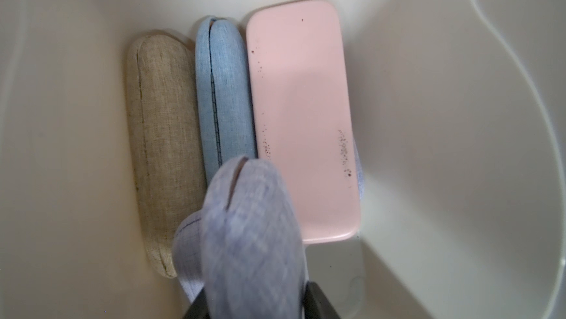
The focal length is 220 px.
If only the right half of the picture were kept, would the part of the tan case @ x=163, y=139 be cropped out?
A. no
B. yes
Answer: B. yes
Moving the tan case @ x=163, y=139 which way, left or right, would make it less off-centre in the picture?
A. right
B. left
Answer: A. right
